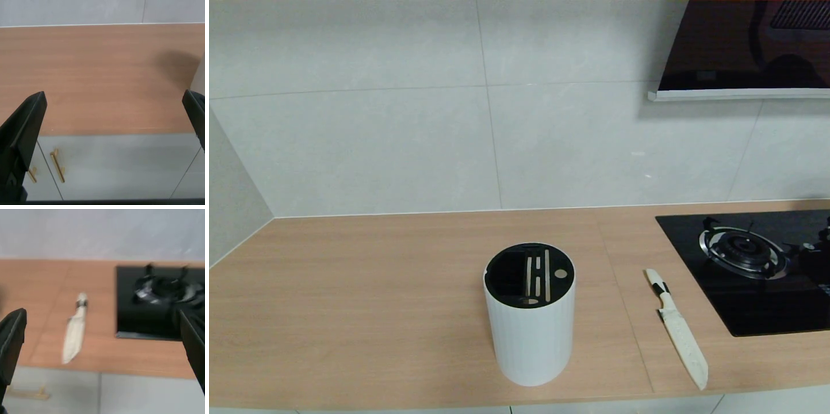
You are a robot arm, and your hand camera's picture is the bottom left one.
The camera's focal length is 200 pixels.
Prompt: how wide would u say the knife near (74, 328) is
(in inches)
Response: Approx. 1.7 inches.

Prompt: How far off is the knife near (74, 328) from whoever took this picture? (in inches)
Response: Approx. 19.4 inches.

